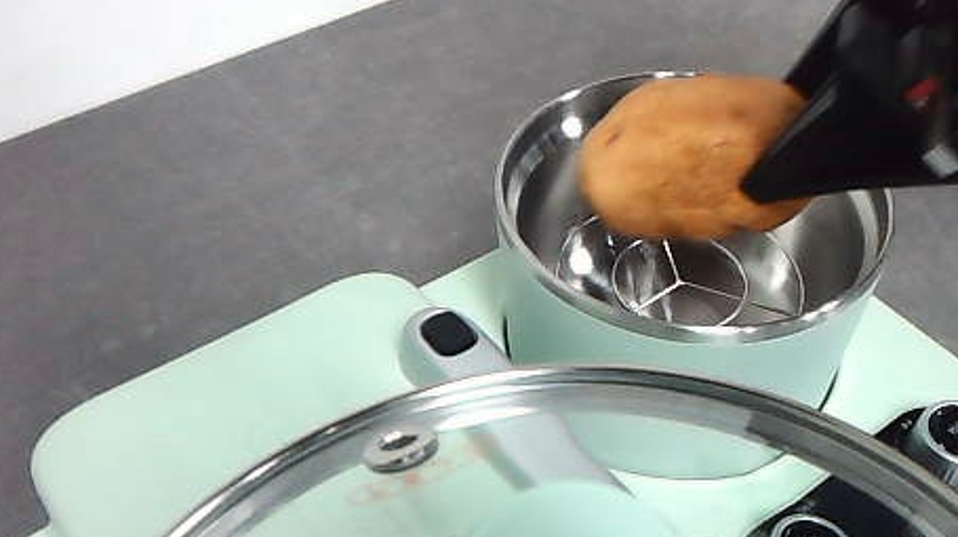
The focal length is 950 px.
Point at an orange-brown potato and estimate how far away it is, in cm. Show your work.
Location: (664, 165)
Edge pixels: (689, 79), (695, 237)
Size in the image = sqrt((695 - 689)**2 + (237 - 79)**2) = 158 px
Actual size ~ 6.1 cm
Depth = focal length * actual size / size in the image = 950 * 6.1 / 158 = 36.7 cm
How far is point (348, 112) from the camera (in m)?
0.64
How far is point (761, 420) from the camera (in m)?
0.18
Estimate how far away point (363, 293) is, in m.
0.41
